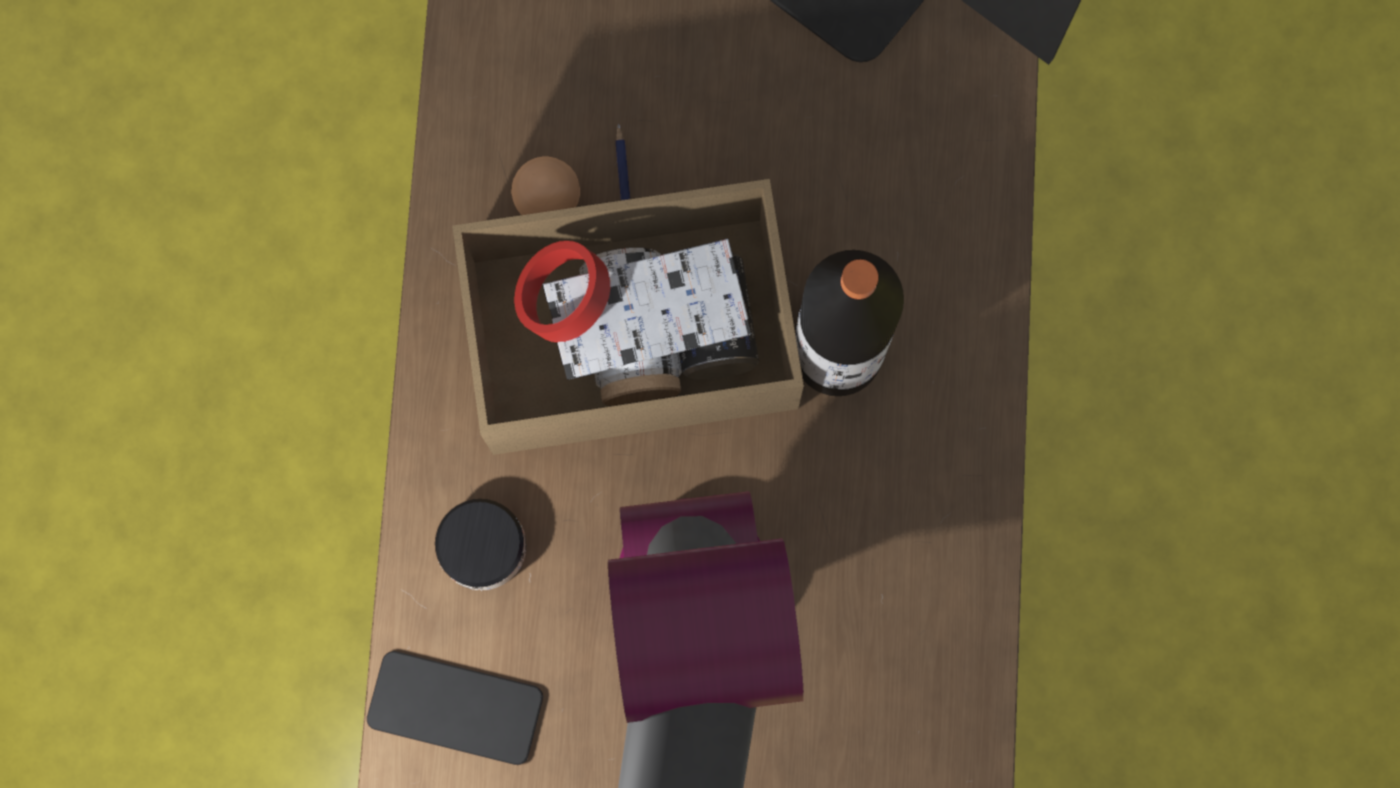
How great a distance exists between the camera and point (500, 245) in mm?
2065

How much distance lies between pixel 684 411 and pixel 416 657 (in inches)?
13.70

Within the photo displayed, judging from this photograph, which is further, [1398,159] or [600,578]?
[1398,159]

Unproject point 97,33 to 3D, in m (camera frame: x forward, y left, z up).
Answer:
(3.098, 0.872, 0.522)

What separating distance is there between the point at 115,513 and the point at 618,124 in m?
1.190

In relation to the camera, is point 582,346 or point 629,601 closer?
point 629,601

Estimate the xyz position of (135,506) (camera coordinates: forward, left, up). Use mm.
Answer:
(2971, 784, -156)

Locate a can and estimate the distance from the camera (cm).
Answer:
[480, 544], 203.0 cm

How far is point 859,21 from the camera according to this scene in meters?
2.151

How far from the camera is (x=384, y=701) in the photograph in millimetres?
2029

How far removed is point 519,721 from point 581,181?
21.06 inches

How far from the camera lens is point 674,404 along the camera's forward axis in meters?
1.968

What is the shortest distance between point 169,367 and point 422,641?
1107 mm

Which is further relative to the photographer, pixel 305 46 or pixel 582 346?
pixel 305 46

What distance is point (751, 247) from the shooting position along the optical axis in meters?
2.115

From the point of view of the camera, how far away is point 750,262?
2112 millimetres

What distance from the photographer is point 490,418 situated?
2014mm

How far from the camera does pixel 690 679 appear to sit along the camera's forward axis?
4.492 ft
